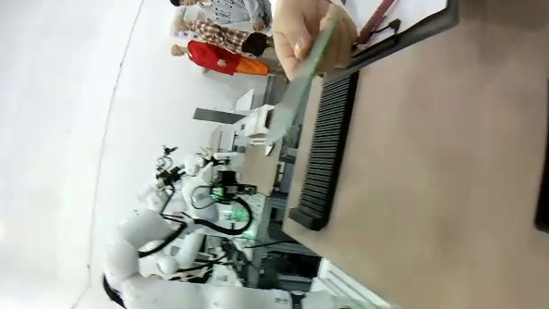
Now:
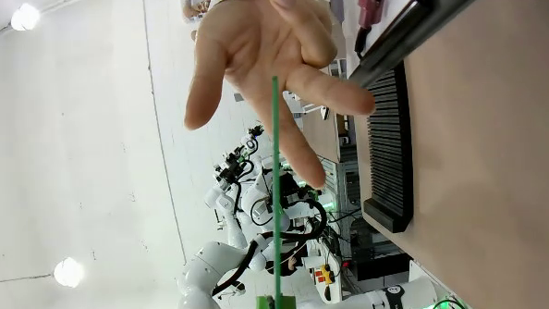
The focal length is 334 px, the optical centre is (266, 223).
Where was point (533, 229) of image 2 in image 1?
[424, 212]
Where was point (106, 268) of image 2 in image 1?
[13, 245]
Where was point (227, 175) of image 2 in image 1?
[166, 177]
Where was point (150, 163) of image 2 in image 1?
[87, 155]
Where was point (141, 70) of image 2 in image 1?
[113, 64]
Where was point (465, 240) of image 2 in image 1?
[370, 231]
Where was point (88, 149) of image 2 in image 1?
[36, 121]
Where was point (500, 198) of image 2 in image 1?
[403, 194]
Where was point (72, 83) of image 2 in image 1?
[47, 52]
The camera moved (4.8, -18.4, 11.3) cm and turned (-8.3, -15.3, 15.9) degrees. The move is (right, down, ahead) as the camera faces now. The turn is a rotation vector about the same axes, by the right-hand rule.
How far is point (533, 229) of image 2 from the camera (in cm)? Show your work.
Same point in image 1: (424, 212)
Lens distortion: too large to triangulate
Depth by eye ≈ 30.8 cm
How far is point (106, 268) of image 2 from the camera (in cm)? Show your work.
Same point in image 1: (13, 245)
Lens distortion: too large to triangulate
Depth by eye ≈ 542.7 cm
